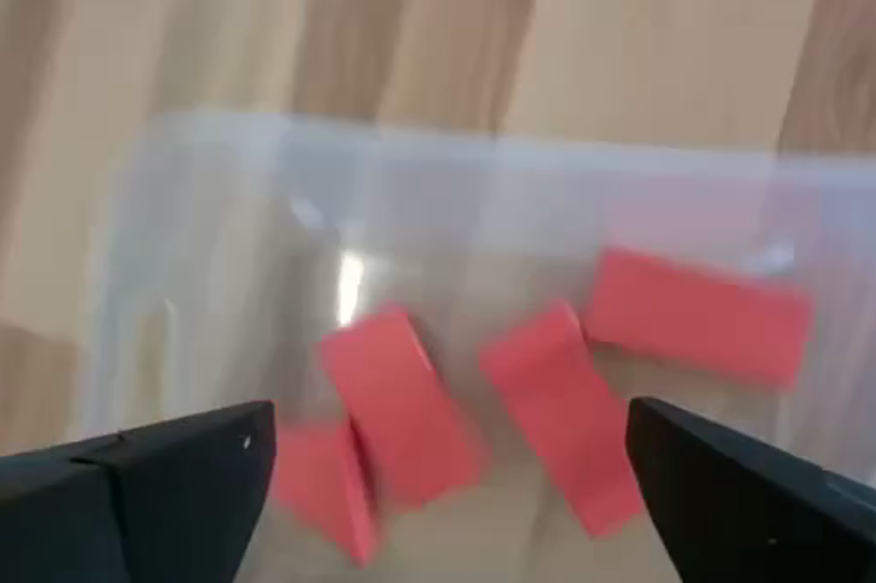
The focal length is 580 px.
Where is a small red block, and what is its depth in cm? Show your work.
Location: (705, 319)
Opposite edges: (594, 293), (806, 344)
Span in the image = √((806 - 594)² + (344 - 293)²) = 218 px
Real span ≈ 5.9 cm
Distance from the camera = focal length × real span / span in the image = 580 × 5.9 / 218 = 15.7 cm
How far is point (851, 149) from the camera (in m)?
0.18
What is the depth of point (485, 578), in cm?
18.9
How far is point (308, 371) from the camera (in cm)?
19.9
